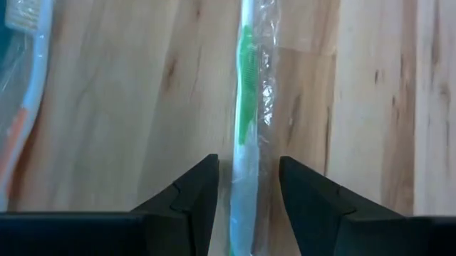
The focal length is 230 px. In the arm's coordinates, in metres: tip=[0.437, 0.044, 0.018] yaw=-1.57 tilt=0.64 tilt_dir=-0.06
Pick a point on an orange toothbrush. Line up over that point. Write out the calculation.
Orange toothbrush: pixel (33, 94)
Spot straight below the gripper: (250, 170)
Error right in the image ≈ -0.102 m
Error up in the image ≈ 0.035 m
Image right, in the arm's axes = (cos(yaw), sin(yaw)) = (cos(-1.57), sin(-1.57)) = (0.001, -1.000)
Image up, in the arm's axes = (-sin(yaw), cos(yaw)) = (1.000, 0.001)
Move = error right · image right + error up · image up = -0.102 · (0.001, -1.000) + 0.035 · (1.000, 0.001) = (0.035, 0.102) m
New position = tip + move = (0.437, 0.044) + (0.035, 0.102) = (0.472, 0.146) m
Distance to move = √(0.035² + 0.102²) = 0.108 m
Lined up before moving (within 0.02 m)? 0.108 ≥ 0.02, so no
